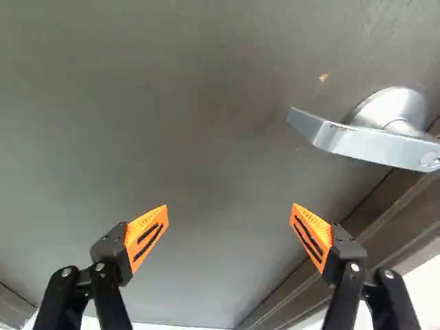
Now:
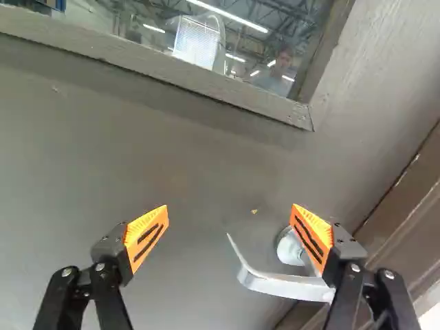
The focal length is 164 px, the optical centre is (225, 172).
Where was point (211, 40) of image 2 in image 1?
out of view
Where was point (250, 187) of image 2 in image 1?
[323, 33]
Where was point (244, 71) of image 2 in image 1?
out of view
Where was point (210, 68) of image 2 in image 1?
out of view
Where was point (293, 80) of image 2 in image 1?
out of view
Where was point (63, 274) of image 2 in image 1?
on the gripper
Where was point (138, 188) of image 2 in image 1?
[179, 47]
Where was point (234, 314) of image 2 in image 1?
[282, 226]
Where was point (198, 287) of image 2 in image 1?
[247, 193]
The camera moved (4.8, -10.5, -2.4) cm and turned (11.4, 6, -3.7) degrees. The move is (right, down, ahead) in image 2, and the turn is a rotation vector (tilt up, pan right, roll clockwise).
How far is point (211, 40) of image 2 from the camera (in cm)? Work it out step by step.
Match in image 1: out of view, so can't triangulate
Estimated depth ≈ 14.0 cm
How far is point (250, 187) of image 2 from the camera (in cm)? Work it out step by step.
Match in image 1: (323, 33)
Lens distortion: small
Corrected for the turn = (323, 33) rotated by (-11.4, -6, 3.7) degrees = (297, 91)
Parallax in y = 91 - 187 = -96 px
Pixels from centre = 91 - 172 = -81 px
Depth = (focal length · move down - pixels from centre · move ahead) / parallax = (164 · (-10.5) - (-81) · (-2.4)) / (-96) = (-1722 - 194.4) / (-96) = -1916.4 / (-96) = 20.0 cm
